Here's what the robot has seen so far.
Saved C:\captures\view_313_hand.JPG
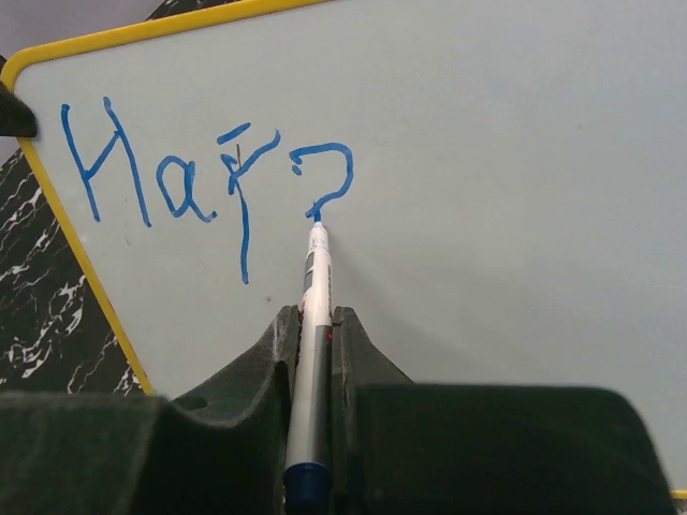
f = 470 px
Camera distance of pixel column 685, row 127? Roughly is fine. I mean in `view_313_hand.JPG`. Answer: 17 centimetres
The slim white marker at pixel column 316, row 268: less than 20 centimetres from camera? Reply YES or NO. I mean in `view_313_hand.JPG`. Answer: YES
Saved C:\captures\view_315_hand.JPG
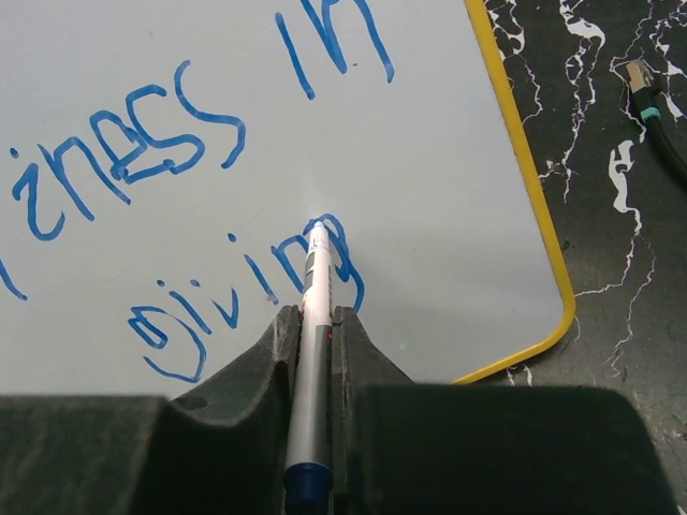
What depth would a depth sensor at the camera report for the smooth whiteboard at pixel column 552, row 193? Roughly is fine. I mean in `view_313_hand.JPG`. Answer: 18 centimetres
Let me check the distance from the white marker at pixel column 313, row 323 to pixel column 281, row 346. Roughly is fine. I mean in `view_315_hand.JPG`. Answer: 2 centimetres
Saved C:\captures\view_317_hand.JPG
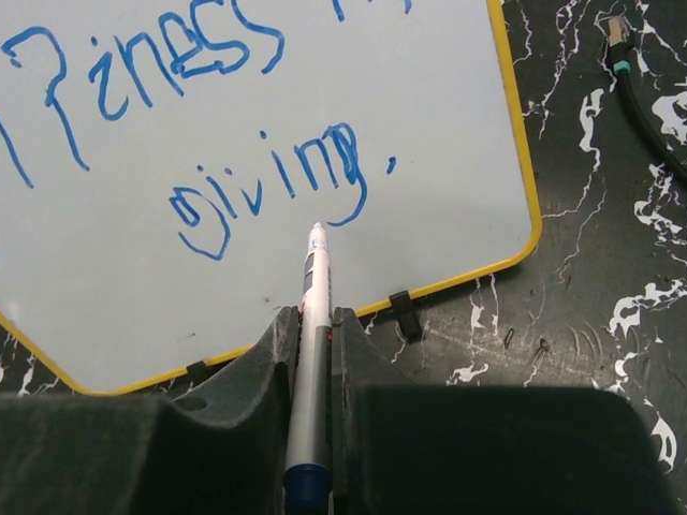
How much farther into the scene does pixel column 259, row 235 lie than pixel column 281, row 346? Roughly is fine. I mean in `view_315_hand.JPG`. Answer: 9 centimetres
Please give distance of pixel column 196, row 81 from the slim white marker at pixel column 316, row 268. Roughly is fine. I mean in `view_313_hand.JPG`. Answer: 9 centimetres
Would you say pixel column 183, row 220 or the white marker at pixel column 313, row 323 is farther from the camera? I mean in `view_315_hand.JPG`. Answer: pixel column 183, row 220
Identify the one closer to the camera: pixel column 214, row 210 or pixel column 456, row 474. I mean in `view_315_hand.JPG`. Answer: pixel column 456, row 474
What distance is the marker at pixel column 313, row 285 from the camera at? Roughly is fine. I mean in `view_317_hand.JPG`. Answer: 15 centimetres
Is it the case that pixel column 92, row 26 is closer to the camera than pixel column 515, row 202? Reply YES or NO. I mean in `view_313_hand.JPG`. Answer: NO
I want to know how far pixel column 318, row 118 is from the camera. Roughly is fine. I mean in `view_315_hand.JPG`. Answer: 17 centimetres
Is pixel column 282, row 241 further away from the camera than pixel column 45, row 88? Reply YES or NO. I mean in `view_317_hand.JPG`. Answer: YES
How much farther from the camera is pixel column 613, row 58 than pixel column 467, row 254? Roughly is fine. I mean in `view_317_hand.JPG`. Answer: 5 centimetres
